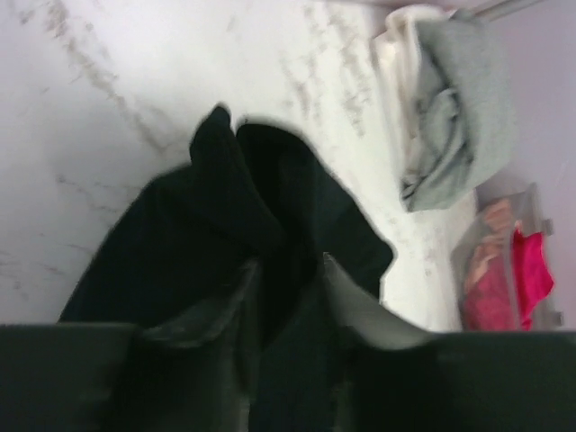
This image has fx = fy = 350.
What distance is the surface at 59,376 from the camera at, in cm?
3.1 centimeters, roughly.
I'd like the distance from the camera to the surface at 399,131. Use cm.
Looks like 42.4 centimeters.
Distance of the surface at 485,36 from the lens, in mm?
Looks like 413 millimeters.
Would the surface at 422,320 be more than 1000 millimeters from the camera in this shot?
No
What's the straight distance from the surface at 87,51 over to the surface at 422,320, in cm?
My estimate is 45.1 centimeters.
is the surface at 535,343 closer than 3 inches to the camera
Yes
